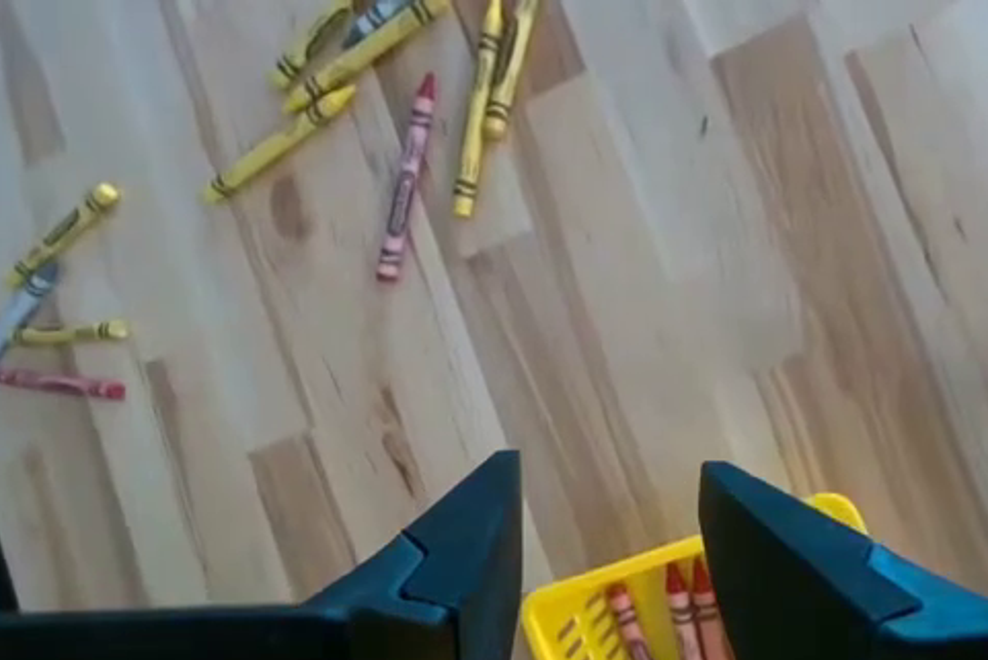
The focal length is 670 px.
(1) If the red crayon at pixel (422, 112) is going to bump into the yellow crayon at pixel (103, 196) by moving sideways, it has to move which way in the picture, right or left?
Solution: left
(2) If someone said the red crayon at pixel (422, 112) is to the right of the yellow crayon at pixel (103, 196) in this photo, would they be right?
Solution: yes
